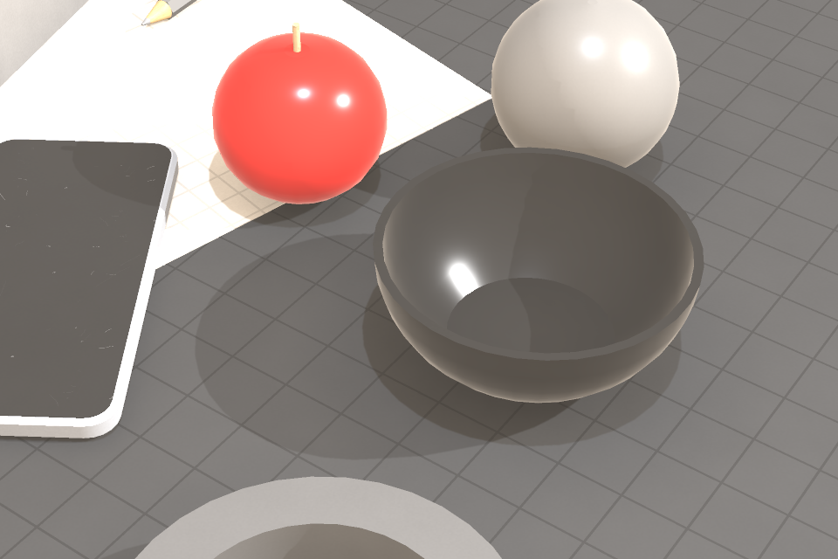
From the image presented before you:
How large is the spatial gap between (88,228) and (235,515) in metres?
0.153

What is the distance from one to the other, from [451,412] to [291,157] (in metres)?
0.105

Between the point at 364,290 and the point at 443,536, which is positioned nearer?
the point at 443,536

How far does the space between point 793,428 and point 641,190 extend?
0.294ft

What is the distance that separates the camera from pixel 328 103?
0.532 metres

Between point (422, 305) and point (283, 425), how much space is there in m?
0.061

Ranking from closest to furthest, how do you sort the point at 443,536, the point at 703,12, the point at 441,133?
the point at 443,536 → the point at 441,133 → the point at 703,12

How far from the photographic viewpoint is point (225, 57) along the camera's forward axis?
2.096ft

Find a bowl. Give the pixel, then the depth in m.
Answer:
(537, 271), 0.535 m

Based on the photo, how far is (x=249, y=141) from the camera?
1.757 feet

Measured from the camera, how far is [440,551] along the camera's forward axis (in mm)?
421

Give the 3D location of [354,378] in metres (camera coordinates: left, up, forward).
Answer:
(0.020, -0.031, 0.503)

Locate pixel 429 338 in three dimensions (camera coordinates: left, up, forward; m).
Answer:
(-0.003, -0.017, 0.465)

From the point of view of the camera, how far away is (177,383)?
50.0 centimetres

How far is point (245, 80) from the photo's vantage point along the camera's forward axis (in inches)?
21.14

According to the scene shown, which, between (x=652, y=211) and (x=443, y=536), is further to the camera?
(x=652, y=211)

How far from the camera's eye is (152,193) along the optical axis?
1.833 feet

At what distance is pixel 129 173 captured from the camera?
0.567 m
